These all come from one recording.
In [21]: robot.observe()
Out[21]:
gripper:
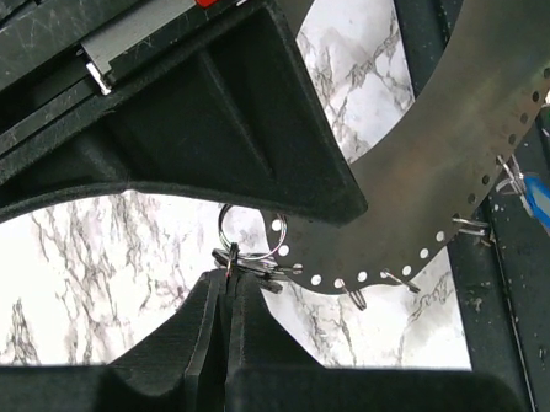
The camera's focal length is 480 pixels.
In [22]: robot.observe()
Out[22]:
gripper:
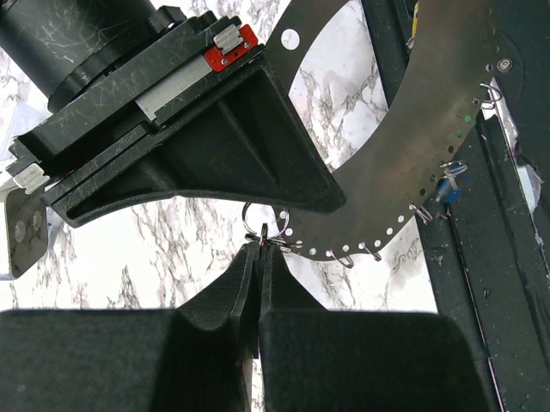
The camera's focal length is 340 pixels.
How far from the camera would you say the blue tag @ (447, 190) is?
32.0 cm
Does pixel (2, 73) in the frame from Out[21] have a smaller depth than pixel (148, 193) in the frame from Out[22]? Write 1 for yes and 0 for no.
1
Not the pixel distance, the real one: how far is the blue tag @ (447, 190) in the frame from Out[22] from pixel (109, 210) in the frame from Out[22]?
29.7 cm
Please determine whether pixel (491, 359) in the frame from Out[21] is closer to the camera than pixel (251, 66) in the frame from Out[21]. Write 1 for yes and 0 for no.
0
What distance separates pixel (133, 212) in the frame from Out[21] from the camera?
41.2 cm
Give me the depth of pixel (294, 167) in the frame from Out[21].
15.6 cm
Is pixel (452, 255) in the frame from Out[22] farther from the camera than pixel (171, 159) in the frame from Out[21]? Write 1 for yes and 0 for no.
1
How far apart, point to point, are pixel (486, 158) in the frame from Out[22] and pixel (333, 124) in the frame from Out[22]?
15.3 cm
